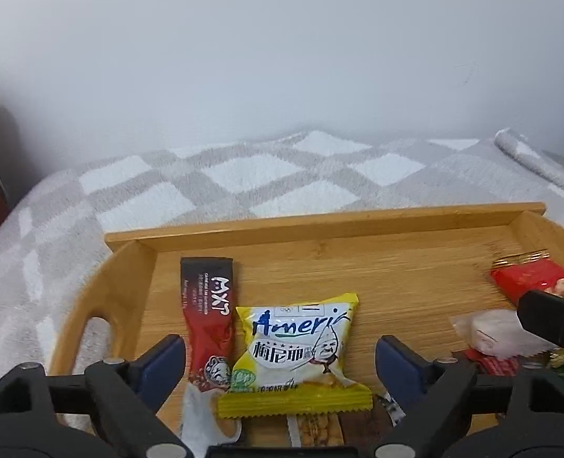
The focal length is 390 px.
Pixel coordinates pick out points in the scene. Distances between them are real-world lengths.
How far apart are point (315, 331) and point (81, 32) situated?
477mm

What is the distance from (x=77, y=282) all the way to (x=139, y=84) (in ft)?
0.995

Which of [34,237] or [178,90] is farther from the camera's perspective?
[178,90]

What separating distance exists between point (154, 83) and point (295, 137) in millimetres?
204

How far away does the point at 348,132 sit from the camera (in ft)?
1.762

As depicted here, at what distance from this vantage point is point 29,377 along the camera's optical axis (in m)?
0.079

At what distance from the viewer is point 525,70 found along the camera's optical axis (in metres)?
0.467

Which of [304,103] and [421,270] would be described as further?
[304,103]

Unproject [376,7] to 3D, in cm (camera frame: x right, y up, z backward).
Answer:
(11.9, 28.1, -42.6)

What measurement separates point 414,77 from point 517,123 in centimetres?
19.7

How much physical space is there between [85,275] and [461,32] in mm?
529

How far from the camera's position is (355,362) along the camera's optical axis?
0.695ft

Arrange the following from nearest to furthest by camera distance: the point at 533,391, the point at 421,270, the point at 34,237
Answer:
the point at 533,391
the point at 421,270
the point at 34,237

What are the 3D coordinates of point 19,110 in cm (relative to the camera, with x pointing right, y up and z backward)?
(-39.6, 18.5, -47.4)

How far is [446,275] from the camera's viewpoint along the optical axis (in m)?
0.260

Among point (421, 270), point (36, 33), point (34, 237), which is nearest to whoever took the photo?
point (421, 270)

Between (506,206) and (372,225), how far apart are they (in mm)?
125

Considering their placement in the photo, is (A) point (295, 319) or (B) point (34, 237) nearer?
(A) point (295, 319)

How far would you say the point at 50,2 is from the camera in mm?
385

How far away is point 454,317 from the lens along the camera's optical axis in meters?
0.231

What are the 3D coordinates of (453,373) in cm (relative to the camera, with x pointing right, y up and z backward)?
(4.5, -3.7, -8.9)

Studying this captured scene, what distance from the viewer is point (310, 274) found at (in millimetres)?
270

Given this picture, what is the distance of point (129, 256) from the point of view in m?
0.272
